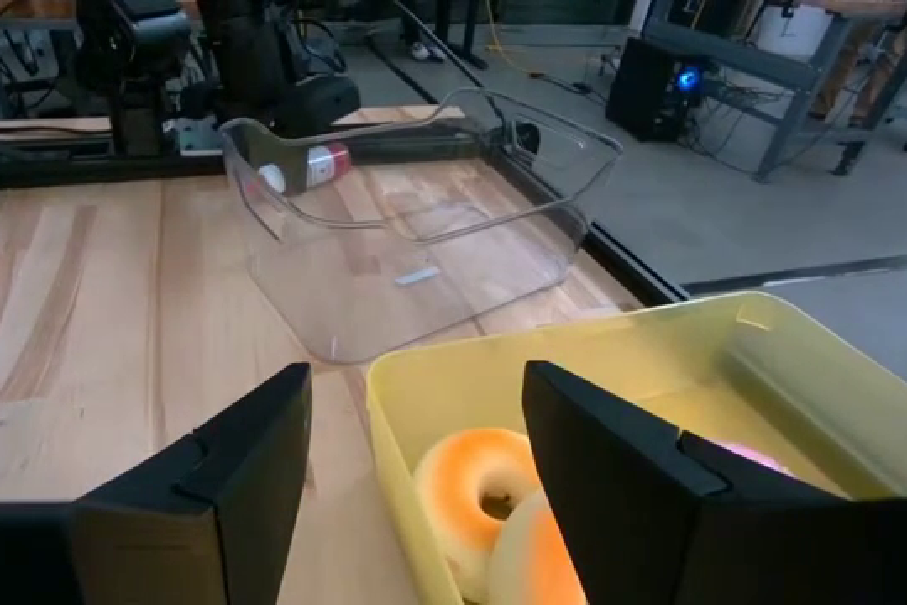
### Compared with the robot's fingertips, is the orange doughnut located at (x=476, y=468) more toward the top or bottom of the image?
bottom

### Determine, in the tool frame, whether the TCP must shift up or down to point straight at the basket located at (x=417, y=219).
down

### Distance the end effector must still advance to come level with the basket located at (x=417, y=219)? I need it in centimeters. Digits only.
40.5

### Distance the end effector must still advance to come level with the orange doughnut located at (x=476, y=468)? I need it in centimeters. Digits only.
11.3

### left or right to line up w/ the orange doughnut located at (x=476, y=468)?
right

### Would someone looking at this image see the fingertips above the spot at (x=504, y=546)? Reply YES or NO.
YES

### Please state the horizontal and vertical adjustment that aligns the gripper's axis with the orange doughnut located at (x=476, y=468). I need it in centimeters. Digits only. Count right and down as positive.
[3.4, 10.6]

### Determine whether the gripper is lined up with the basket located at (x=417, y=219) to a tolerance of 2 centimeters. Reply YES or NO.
NO

